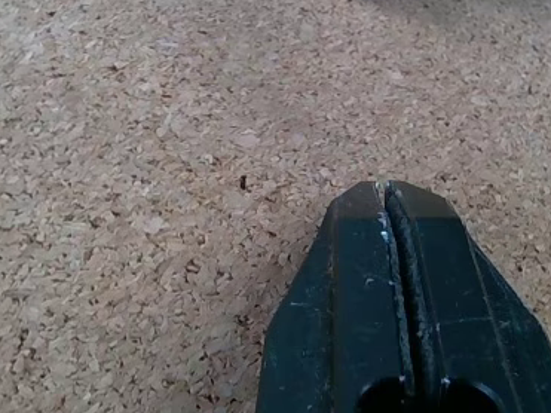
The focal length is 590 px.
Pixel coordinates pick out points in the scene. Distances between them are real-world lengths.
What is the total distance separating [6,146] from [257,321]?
5.7cm

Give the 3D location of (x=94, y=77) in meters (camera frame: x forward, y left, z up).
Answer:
(0.121, 0.037, 0.026)

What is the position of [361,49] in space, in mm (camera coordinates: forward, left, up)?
(132, -20, 36)

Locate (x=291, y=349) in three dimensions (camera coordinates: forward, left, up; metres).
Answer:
(0.068, -0.002, -0.016)

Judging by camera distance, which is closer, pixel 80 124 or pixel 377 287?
pixel 377 287

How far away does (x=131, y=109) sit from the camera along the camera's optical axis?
0.117 m

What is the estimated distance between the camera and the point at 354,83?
12.6cm

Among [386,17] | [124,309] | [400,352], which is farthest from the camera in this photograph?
[386,17]

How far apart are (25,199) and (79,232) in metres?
0.012

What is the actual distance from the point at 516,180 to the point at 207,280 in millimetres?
64

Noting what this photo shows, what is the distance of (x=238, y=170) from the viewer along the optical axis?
111 mm

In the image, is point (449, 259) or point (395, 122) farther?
point (395, 122)

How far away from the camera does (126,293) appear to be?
9.6cm

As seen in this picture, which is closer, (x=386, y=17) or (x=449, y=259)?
(x=449, y=259)

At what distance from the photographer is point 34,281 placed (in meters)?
0.096

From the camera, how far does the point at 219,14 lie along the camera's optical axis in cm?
13.5

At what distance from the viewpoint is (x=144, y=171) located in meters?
0.109

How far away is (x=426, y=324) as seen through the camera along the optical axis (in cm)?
6.4

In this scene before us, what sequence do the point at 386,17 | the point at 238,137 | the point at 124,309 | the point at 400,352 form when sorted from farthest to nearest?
1. the point at 386,17
2. the point at 238,137
3. the point at 124,309
4. the point at 400,352

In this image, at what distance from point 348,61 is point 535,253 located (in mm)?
58

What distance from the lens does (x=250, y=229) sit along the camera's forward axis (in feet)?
0.342

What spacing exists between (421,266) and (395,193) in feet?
0.090
